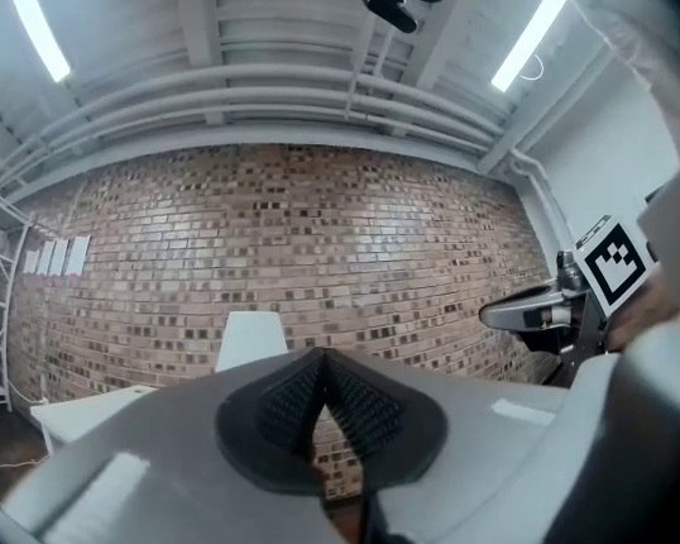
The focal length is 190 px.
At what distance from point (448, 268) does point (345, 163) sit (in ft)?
3.483

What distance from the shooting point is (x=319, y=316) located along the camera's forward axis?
3.106 feet

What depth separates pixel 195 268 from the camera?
0.843 m

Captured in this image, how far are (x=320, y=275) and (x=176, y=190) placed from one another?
110.9cm

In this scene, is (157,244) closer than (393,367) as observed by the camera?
No

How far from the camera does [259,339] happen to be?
445 mm

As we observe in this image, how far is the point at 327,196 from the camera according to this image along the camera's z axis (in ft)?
3.841

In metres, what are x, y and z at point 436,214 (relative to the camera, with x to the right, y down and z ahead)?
(0.760, -0.435, 1.374)

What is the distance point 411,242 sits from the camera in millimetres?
1226

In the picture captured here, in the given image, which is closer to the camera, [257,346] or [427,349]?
[257,346]

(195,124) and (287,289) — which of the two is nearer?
(287,289)

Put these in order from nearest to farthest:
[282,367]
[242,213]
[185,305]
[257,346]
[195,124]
1. [282,367]
2. [257,346]
3. [185,305]
4. [242,213]
5. [195,124]

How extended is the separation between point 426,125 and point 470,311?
1844 millimetres

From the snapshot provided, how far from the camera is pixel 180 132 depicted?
104.5 centimetres

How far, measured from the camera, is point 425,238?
1.270m

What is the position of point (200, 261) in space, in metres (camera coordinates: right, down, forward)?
(-0.741, -0.046, 0.860)

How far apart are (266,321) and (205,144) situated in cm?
150.7

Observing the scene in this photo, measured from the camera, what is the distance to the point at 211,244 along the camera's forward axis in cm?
89.8

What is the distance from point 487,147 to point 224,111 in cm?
268.4

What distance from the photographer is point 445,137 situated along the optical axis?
142.7cm

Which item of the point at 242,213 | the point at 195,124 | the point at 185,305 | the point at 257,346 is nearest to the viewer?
the point at 257,346

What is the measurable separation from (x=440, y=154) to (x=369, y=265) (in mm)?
1564

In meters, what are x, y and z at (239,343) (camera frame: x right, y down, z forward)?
(-0.245, 0.182, 0.424)
